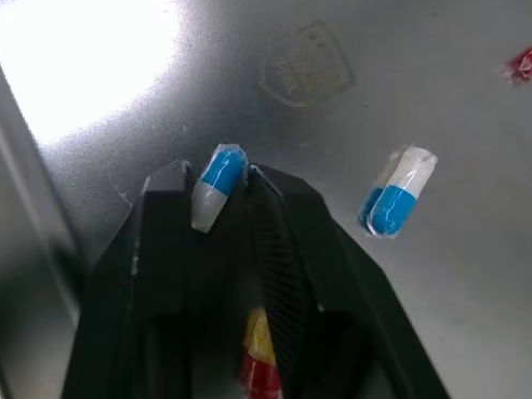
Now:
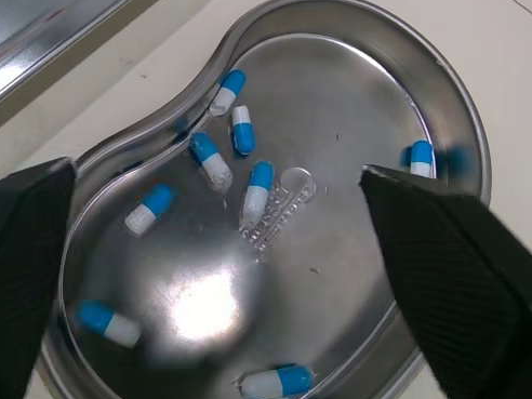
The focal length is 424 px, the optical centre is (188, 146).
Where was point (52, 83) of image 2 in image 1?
out of view
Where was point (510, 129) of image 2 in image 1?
out of view
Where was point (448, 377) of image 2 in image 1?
on the gripper
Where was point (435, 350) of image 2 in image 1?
on the gripper
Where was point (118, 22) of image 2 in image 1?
out of view
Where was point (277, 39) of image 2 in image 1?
out of view
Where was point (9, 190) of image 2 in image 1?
on the gripper
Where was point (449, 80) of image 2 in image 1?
out of view
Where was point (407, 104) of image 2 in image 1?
out of view
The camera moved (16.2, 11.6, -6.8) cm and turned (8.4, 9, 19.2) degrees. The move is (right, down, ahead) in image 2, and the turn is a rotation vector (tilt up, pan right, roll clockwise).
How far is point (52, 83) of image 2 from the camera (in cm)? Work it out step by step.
Same point in image 1: out of view, so can't triangulate
Estimated depth ≈ 16.6 cm
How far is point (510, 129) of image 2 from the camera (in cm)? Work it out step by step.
Same point in image 1: out of view, so can't triangulate
Estimated depth ≈ 19.3 cm
